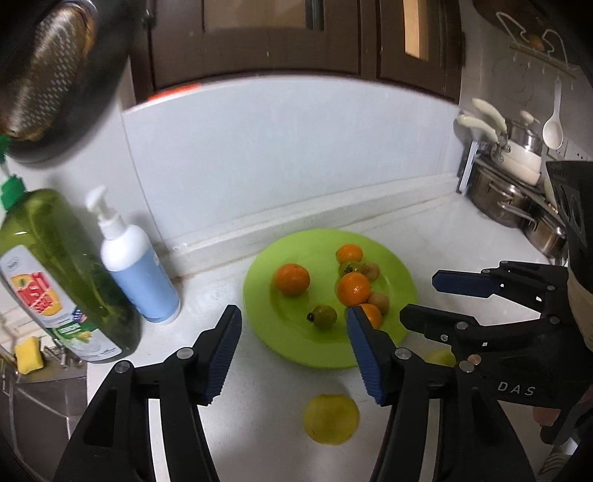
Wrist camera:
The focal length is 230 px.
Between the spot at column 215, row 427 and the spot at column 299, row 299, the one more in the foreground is the spot at column 215, row 427.
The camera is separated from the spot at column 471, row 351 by 8.0 cm.
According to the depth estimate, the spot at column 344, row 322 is 25.2 cm from the camera.
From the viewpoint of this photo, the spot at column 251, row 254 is 34.5 cm away.
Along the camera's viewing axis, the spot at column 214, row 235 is 31.5 cm out.
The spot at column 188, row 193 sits 26.0 cm from the camera.
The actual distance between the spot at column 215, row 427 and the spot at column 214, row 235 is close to 24.9 cm.
